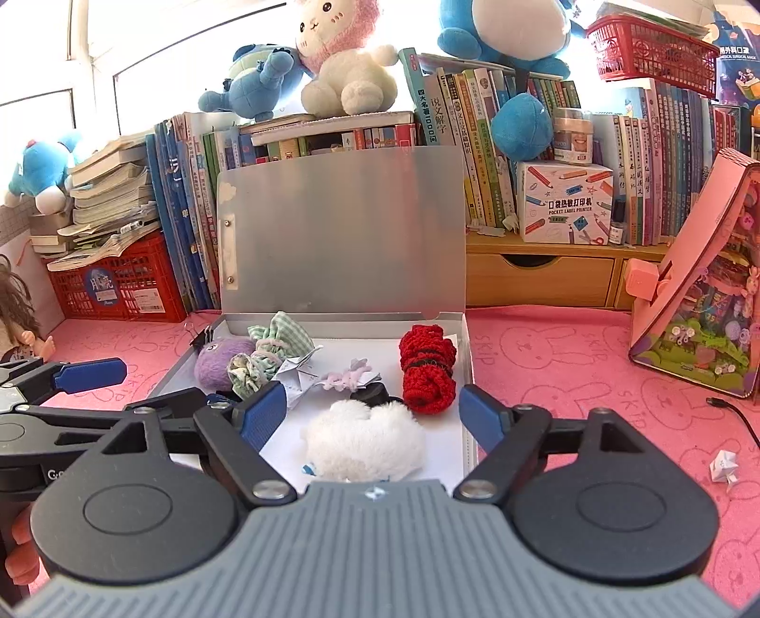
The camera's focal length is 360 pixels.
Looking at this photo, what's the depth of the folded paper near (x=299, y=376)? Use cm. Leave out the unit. 31.0
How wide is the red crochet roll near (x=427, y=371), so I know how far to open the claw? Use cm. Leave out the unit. 4.4
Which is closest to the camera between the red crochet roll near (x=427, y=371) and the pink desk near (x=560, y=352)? red crochet roll
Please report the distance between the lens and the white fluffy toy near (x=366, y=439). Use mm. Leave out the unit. 227
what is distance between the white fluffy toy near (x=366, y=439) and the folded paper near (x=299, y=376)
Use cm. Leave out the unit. 10.7
